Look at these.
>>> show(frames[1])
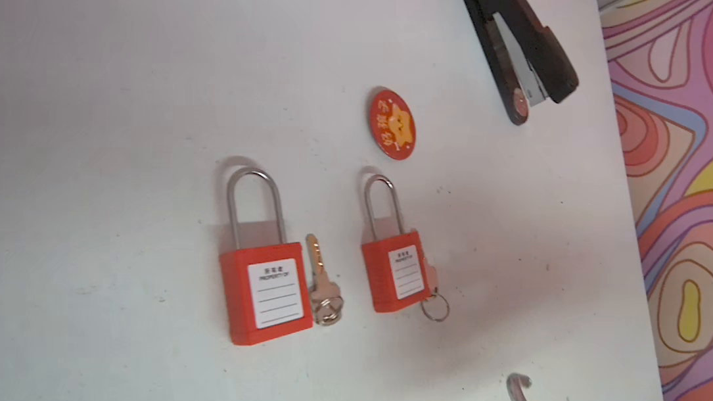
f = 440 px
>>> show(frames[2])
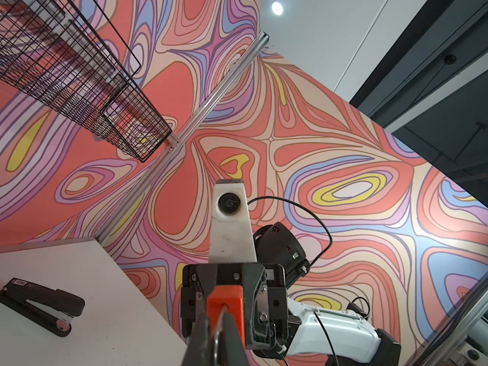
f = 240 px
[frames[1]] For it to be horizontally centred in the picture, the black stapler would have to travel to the left.
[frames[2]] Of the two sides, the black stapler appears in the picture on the left.
